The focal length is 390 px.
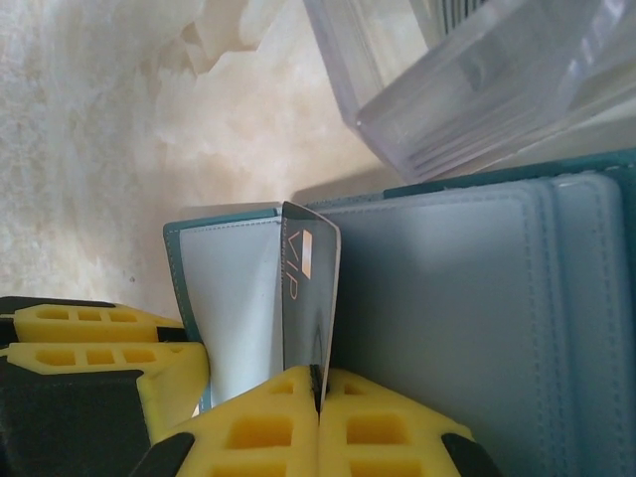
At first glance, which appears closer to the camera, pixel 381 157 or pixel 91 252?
pixel 381 157

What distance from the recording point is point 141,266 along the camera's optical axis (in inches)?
7.57

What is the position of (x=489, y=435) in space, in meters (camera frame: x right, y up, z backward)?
(0.030, -0.033, -0.067)

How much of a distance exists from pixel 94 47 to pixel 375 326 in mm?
215

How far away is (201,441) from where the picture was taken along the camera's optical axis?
2.42 inches

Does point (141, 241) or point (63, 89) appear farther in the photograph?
point (63, 89)

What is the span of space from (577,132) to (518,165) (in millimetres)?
11

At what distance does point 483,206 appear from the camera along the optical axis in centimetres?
6.5

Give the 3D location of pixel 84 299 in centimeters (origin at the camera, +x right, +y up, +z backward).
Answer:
(-15.0, -3.7, -24.9)

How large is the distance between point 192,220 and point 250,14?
0.238ft

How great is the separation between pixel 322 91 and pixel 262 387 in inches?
3.08

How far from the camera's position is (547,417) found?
61 mm

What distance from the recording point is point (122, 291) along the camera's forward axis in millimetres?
210

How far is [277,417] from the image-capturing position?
70mm

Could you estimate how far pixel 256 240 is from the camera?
0.413 feet

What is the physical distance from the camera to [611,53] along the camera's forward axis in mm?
67

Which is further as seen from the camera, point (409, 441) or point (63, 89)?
point (63, 89)

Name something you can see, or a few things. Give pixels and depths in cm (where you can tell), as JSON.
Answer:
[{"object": "dark card", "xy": [303, 298], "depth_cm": 9.9}, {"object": "clear plastic box", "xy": [478, 79]}]
